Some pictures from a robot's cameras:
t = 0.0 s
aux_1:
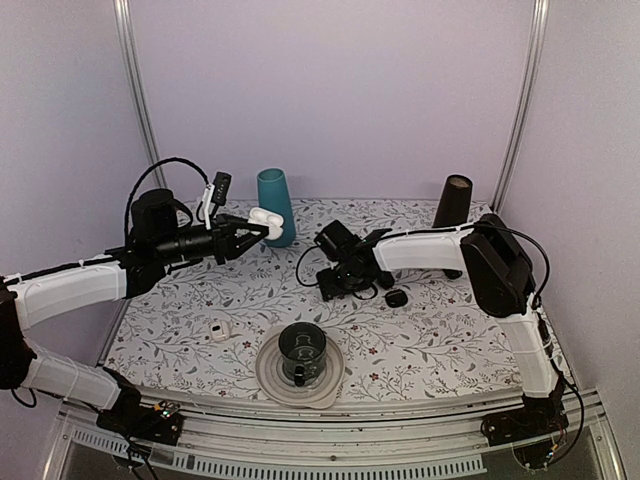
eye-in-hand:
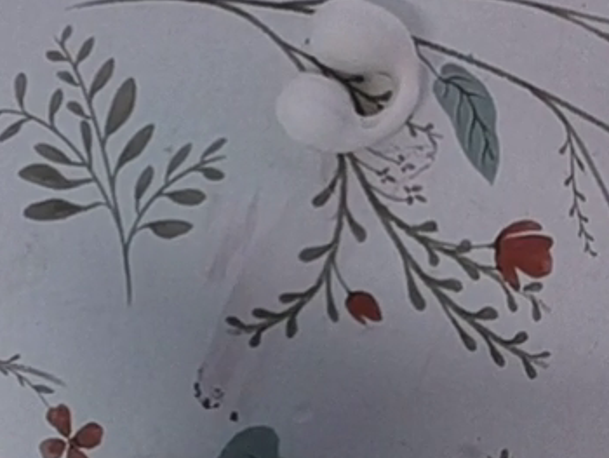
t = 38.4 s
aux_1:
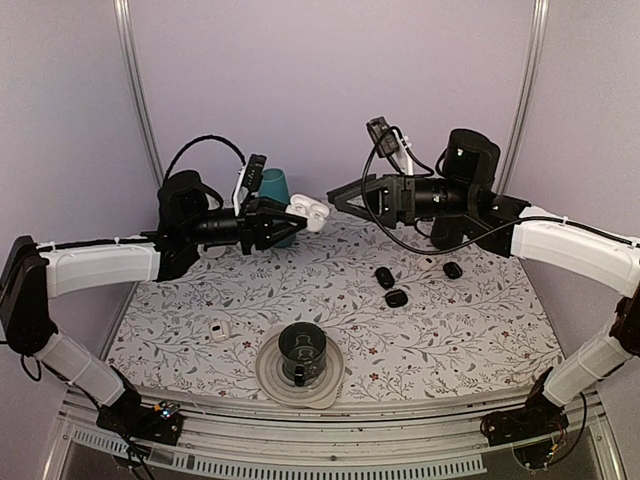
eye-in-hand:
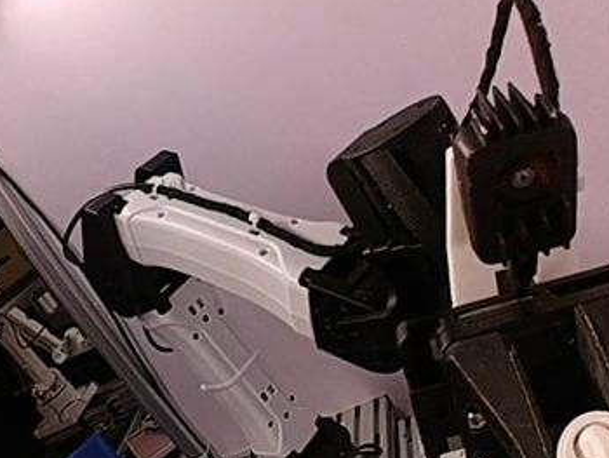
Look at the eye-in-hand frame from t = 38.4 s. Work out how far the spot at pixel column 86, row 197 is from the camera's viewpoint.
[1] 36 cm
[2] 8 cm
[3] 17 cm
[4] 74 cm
4
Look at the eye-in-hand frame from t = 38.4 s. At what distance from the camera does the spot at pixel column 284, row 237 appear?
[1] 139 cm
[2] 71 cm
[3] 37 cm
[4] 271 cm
3
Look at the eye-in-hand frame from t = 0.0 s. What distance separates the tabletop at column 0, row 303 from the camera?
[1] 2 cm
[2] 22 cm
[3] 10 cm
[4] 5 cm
3
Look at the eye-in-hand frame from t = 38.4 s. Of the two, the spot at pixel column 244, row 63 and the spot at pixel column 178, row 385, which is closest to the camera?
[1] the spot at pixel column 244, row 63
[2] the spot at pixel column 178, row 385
1
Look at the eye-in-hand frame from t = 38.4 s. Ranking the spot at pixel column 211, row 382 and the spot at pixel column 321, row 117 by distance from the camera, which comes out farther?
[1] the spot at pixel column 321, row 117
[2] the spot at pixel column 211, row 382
1
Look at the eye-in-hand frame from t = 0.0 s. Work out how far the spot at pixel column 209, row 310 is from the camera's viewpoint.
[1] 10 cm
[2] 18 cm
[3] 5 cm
1
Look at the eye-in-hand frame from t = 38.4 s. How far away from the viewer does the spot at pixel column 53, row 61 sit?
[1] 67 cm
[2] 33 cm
1
